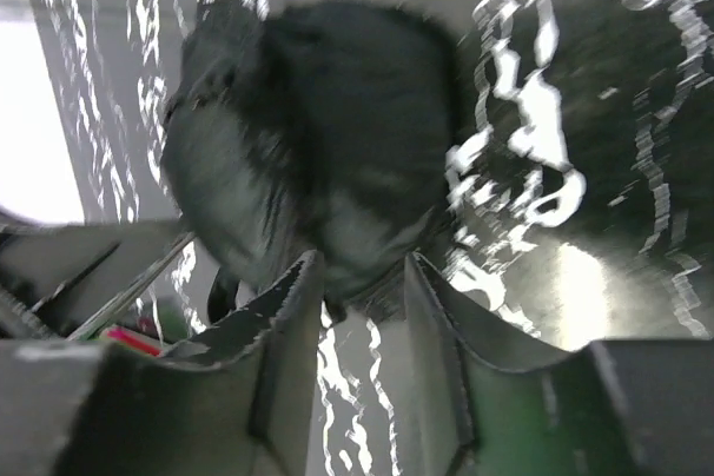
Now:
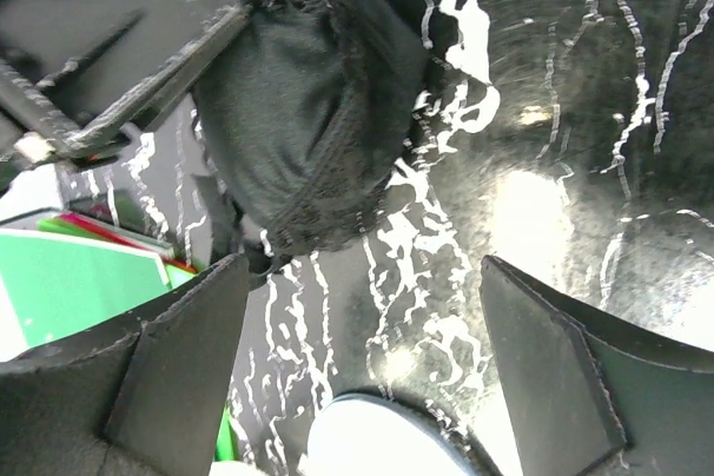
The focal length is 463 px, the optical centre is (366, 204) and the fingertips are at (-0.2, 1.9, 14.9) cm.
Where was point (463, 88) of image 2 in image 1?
[536, 176]
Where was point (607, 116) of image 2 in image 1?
out of view
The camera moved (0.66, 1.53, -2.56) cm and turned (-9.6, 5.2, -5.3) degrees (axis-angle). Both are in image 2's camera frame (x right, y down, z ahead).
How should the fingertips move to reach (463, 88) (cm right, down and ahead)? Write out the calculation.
In image 1: (536, 176)
Lens distortion: small
Corrected for the turn = (536, 176) rotated by (9.6, -5.2, 5.3) degrees = (498, 113)
Parallax in x = 498 - 463 = 35 px
Pixels from centre = 498 - 366 = 132 px
Depth = (focal length · move right - pixels from centre · move ahead) / parallax = (463 · 0.66 - 132 · (-2.56)) / 35 = (305.58 - (-337.92)) / 35 = 643.5 / 35 = 18.4 cm
Right of the camera = (x - centre x) · depth / focal length = (463 - 366) · 18.4 / 463 = 3.9 cm
Down from the camera = (y - centre y) · depth / focal length = (88 - 204) · 18.4 / 463 = -4.6 cm
Offset = (right, down, depth) - fingertips = (3.9, -4.6, 18.4) - (-0.2, 1.9, 14.9) = (4.1, -6.5, 3.5) cm
Between the fingers? no
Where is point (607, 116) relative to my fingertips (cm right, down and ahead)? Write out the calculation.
In image 1: out of view, so can't triangulate
Estimated depth ≈ 15.8 cm
Right of the camera = (x - centre x) · depth / focal length = (607 - 366) · 15.8 / 463 = 8.2 cm
Down from the camera = (y - centre y) · depth / focal length = (116 - 204) · 15.8 / 463 = -3.0 cm
Offset = (right, down, depth) - fingertips = (8.2, -3.0, 15.8) - (-0.2, 1.9, 14.9) = (8.4, -4.9, 0.9) cm
Between the fingers? no
